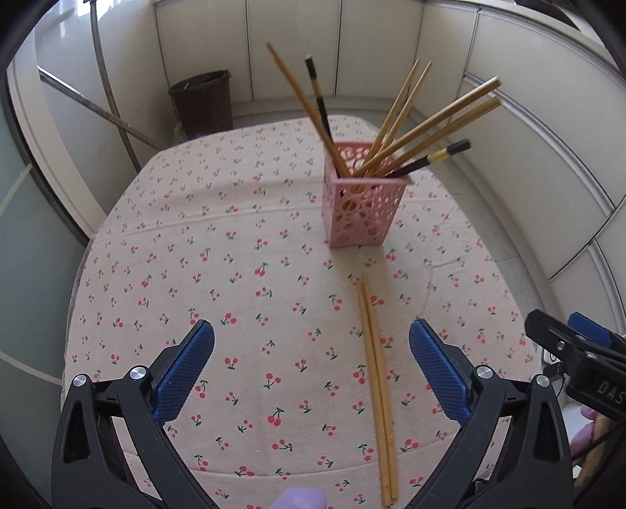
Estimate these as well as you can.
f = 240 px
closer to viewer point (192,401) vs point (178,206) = point (192,401)
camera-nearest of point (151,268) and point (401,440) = point (401,440)
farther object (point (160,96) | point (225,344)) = point (160,96)
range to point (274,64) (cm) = 81.9
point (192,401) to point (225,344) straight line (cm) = 7.0
